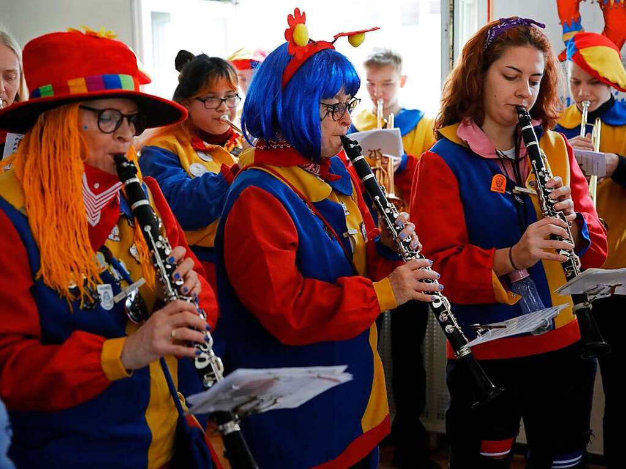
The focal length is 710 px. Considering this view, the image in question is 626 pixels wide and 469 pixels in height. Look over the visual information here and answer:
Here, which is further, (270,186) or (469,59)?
(469,59)

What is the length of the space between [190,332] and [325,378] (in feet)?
0.88

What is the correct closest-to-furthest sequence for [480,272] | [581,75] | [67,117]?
1. [67,117]
2. [480,272]
3. [581,75]

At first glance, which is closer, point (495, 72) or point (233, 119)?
point (495, 72)

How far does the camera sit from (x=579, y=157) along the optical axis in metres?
2.48

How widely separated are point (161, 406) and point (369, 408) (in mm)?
550

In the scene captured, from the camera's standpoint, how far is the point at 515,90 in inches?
77.9

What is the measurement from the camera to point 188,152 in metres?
2.75

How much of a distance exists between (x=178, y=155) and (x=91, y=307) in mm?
1451

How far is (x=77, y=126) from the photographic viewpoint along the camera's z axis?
138 cm

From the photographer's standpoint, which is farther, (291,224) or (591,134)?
(591,134)

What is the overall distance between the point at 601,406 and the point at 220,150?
6.21 feet

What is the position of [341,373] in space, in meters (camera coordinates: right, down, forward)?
(0.05, 0.24, 1.21)

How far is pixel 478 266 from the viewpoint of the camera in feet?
6.04

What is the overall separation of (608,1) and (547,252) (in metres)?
1.65

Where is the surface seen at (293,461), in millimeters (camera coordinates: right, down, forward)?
(-45, 521, 1623)

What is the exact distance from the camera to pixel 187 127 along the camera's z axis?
2.80 metres

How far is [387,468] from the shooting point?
3.00 m

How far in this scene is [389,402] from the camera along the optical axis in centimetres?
322

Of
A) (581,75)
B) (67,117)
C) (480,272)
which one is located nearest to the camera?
(67,117)

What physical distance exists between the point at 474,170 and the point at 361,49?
2.98 m

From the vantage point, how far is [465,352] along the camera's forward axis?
66.9 inches

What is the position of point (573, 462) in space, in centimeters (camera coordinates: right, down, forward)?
(75, 65, 203)
